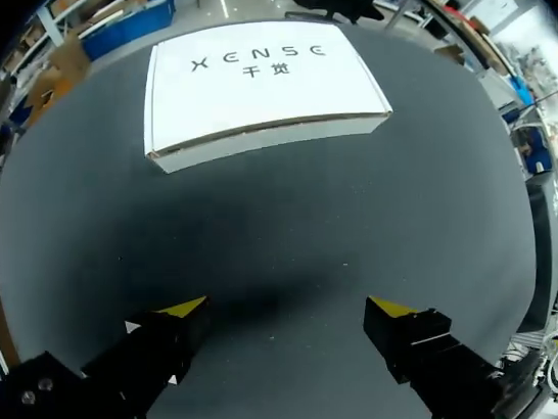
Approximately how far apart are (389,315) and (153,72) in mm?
259

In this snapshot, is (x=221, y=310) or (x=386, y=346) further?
(x=221, y=310)

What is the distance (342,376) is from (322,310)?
7.9 cm

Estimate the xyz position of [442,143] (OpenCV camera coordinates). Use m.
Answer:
(0.218, -0.095, 0.221)

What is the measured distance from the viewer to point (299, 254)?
171 millimetres

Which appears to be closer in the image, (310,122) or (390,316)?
(390,316)

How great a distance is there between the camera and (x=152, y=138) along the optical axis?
13.9 centimetres

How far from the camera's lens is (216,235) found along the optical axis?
0.542 feet

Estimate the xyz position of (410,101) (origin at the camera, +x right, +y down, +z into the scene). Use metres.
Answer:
(0.174, -0.151, 0.225)

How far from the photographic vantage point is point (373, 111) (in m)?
0.169

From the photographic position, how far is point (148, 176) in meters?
0.167

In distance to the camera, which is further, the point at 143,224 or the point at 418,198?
the point at 418,198

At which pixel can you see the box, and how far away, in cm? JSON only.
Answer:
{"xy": [259, 85], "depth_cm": 16.0}

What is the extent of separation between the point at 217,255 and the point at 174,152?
87 mm

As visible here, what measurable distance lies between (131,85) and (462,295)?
1.611 feet

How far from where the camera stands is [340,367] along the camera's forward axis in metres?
0.155

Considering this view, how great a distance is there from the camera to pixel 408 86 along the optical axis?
0.762 feet

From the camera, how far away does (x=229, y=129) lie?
0.149m
